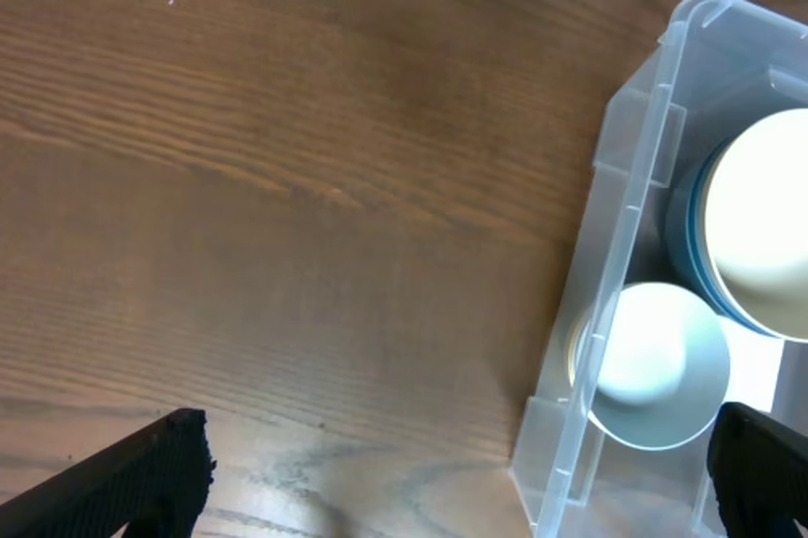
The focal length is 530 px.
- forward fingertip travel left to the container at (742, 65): 336 mm.
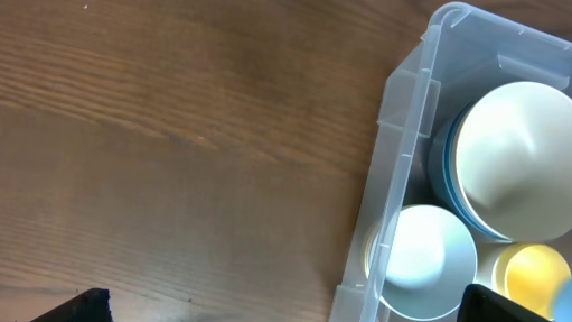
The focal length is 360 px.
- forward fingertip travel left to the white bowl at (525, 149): 320 mm.
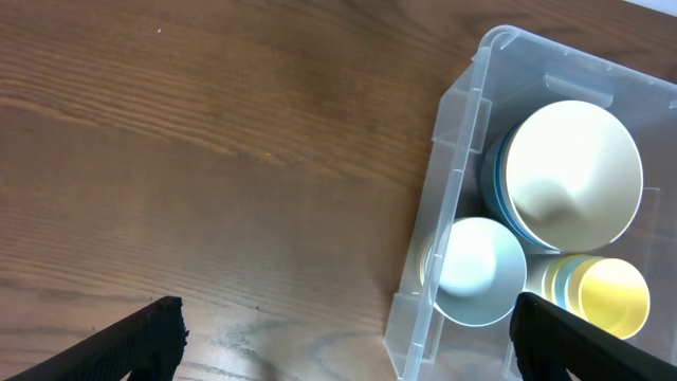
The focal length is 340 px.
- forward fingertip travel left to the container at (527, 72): 338 mm.
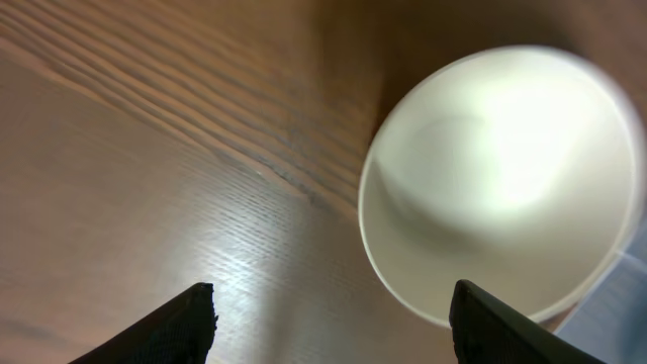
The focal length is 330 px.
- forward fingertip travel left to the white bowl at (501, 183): 160 mm.
